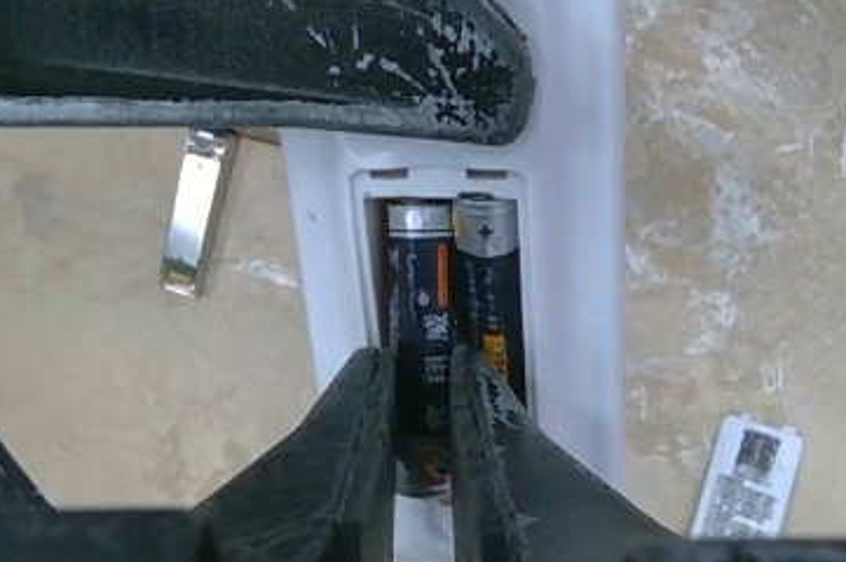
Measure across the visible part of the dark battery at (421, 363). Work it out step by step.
Actual span ≈ 4.2 cm
Edge pixels: (421, 202), (421, 495)
Span in the image = 495 - 202 = 293 px
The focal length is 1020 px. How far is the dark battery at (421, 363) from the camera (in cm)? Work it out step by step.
Depth = focal length · actual span / span in the image = 1020 · 4.2 / 293 = 14.6 cm
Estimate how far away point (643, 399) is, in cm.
30.9
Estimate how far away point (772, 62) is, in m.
0.299
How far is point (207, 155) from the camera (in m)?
0.333
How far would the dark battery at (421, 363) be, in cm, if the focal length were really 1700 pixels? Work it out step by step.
Depth = focal length · actual span / span in the image = 1700 · 4.2 / 293 = 24.4 cm
